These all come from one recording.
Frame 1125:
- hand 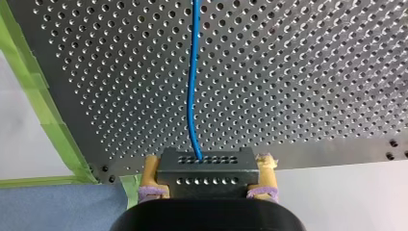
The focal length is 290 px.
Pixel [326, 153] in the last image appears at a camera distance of forty-nine centimetres.
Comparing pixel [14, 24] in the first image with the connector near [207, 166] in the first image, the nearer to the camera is the connector near [207, 166] in the first image.
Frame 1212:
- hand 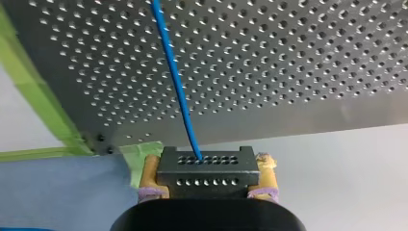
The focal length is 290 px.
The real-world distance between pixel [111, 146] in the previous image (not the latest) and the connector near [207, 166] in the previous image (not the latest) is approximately forty-two centimetres.
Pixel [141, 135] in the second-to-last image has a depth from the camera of forty-nine centimetres.
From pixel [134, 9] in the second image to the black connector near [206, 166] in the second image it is twenty-four centimetres.
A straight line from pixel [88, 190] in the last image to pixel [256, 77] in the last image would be forty centimetres long.
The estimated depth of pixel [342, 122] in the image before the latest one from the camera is forty-five centimetres.
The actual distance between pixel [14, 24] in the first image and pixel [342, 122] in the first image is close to forty-nine centimetres.
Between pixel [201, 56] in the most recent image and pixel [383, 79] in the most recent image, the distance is twenty-two centimetres.
